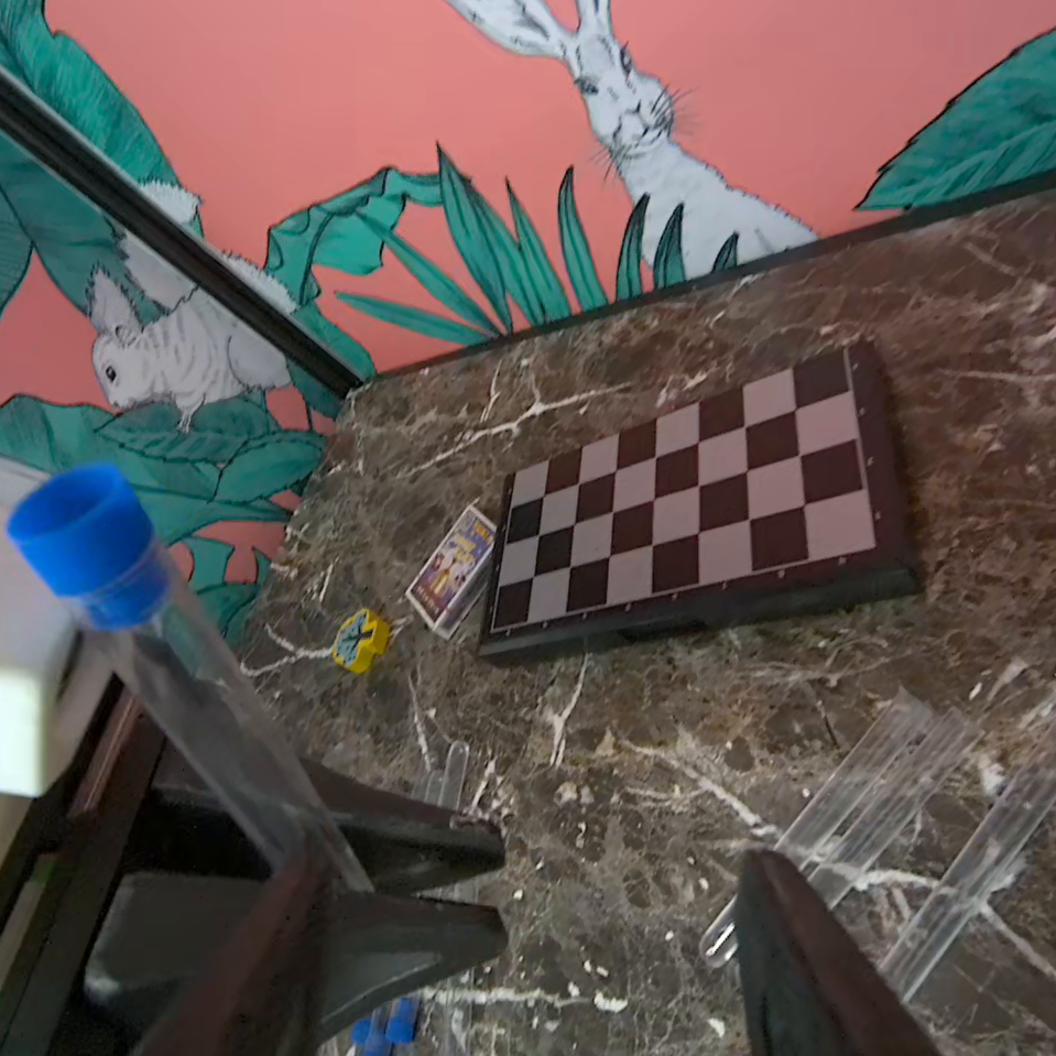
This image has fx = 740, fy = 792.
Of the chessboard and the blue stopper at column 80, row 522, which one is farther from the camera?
The chessboard is more distant.
